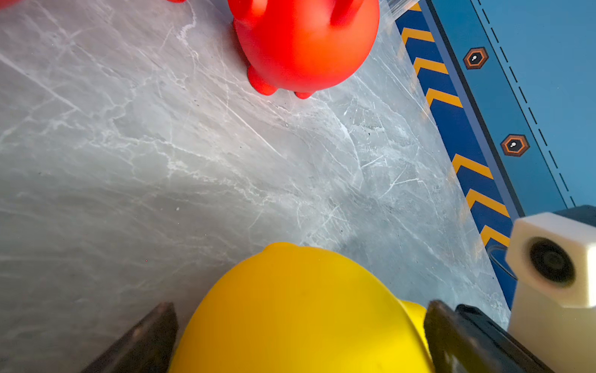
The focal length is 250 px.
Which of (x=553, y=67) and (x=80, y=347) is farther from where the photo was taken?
(x=553, y=67)

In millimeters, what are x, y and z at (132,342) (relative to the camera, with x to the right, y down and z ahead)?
(-47, 41, 75)

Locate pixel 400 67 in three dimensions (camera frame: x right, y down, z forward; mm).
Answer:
(206, -225, 494)

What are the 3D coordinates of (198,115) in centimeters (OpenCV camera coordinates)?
(-6.6, -4.4, 16.5)

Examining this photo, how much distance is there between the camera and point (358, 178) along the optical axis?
0.898 ft

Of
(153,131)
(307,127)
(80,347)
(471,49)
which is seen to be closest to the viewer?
(80,347)

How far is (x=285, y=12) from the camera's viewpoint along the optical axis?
0.478ft

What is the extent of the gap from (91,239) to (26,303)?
2.7cm

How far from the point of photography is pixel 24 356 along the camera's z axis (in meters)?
0.094

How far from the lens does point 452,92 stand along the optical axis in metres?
0.581

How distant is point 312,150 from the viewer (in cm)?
23.5

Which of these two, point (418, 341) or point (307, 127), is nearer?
point (418, 341)

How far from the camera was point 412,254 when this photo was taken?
311 mm

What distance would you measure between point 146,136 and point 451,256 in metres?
0.424

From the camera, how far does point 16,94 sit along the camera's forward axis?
0.109 meters

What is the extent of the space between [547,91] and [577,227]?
1.809ft

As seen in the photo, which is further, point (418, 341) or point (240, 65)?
point (240, 65)

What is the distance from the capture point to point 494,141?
544mm

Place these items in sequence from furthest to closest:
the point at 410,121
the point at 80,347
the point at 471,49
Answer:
the point at 471,49 > the point at 410,121 > the point at 80,347

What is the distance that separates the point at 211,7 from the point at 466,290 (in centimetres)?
47.4

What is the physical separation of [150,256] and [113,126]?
66mm

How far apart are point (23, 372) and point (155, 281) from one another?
1.83 inches

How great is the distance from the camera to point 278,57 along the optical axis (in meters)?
0.164
